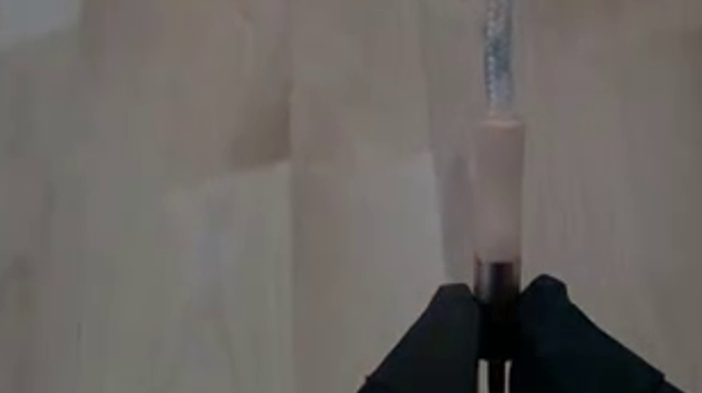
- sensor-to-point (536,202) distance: 178 millimetres.
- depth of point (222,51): 241 millimetres.
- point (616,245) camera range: 166 millimetres.
